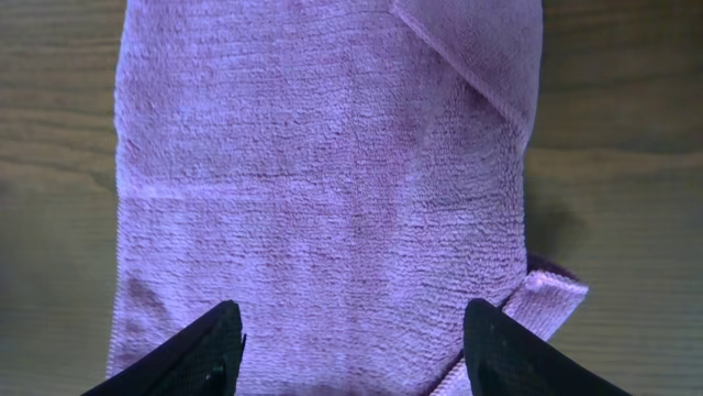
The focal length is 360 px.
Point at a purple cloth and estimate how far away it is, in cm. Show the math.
Position in the image: (325, 117)
Edges: (119, 198), (522, 198)
Size in the image = 522 - 119 = 403 px
Physical size: about 23.5 cm
Depth = focal length * physical size / size in the image = 360 * 23.5 / 403 = 21.0 cm
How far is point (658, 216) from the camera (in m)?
0.177
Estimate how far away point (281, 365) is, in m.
0.217
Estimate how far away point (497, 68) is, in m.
0.178
